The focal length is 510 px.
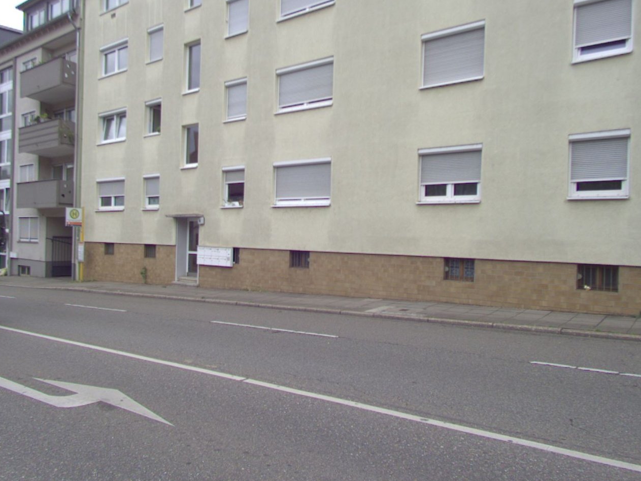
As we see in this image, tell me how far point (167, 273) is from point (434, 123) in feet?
37.2

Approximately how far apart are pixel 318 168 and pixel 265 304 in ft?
14.4

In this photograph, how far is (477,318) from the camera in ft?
35.2

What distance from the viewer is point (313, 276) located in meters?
15.3

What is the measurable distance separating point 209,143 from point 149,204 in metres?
4.33

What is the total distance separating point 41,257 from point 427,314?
21.2 meters

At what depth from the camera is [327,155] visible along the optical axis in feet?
49.1

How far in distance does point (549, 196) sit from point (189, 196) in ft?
39.3

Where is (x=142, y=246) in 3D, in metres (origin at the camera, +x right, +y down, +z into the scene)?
(-7.21, 0.25, 19.99)

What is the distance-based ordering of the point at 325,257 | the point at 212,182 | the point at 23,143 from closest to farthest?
the point at 325,257 < the point at 212,182 < the point at 23,143

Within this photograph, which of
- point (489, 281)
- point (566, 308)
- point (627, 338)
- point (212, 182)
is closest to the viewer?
point (627, 338)

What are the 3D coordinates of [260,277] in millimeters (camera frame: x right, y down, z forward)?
(-1981, 1159, 16450)

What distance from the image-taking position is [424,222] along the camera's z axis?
43.5ft

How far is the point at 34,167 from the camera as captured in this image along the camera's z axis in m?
25.3

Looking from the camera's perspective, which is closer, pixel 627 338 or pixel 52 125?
pixel 627 338

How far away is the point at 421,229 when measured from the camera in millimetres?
13318

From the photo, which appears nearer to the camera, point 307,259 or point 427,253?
point 427,253

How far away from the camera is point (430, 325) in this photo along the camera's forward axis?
407 inches

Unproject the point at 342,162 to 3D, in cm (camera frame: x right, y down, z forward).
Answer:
(63, -218, 1467)

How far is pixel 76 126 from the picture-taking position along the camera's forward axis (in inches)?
906

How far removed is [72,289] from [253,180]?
8848mm

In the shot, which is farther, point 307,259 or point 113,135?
point 113,135

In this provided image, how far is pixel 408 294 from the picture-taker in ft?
44.5
